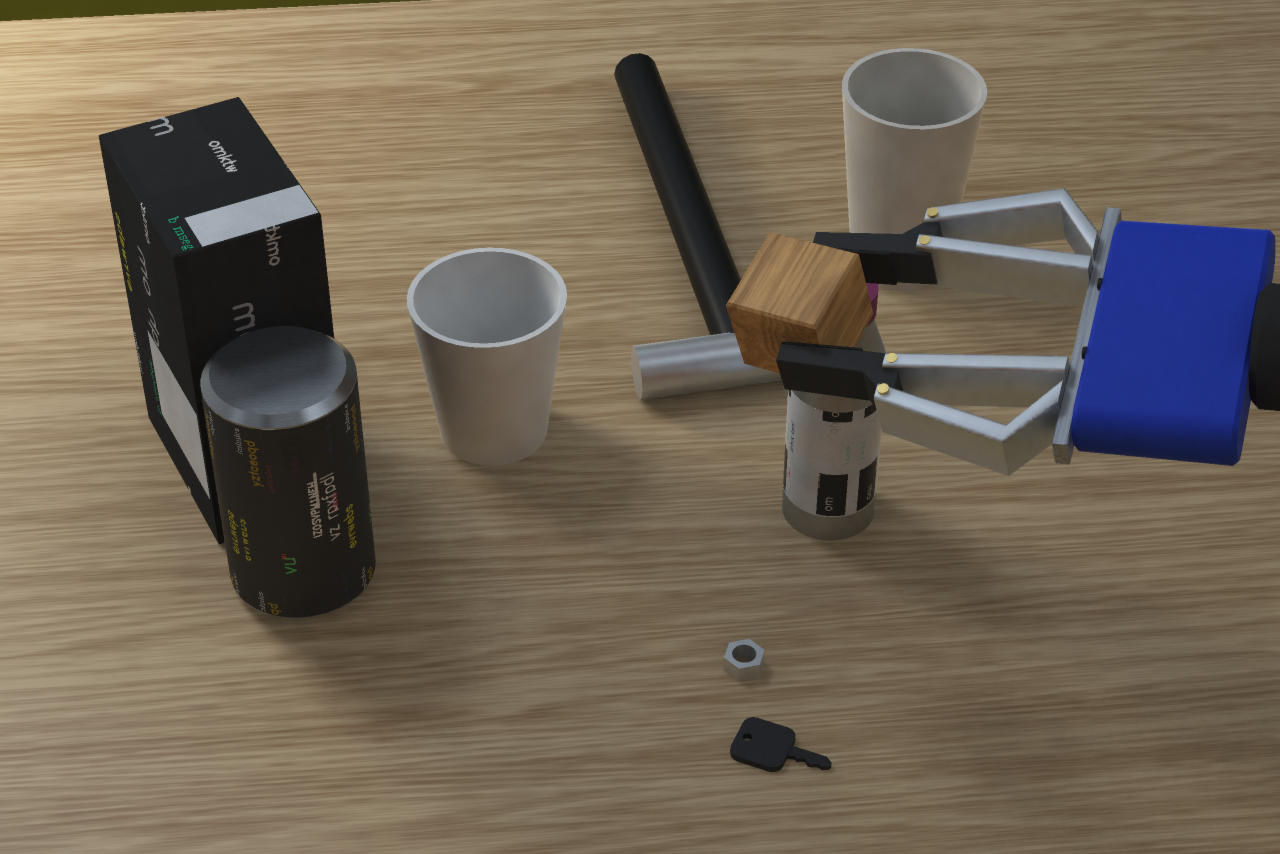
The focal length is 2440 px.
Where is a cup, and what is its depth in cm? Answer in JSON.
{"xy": [908, 155], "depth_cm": 120.1}
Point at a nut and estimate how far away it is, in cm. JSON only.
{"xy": [744, 652], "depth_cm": 107.2}
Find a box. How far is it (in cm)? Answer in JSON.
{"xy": [208, 261], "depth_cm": 102.5}
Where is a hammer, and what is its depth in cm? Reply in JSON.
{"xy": [694, 246], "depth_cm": 125.9}
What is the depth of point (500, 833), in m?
1.00
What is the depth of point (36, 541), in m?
1.13
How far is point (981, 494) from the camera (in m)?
1.15
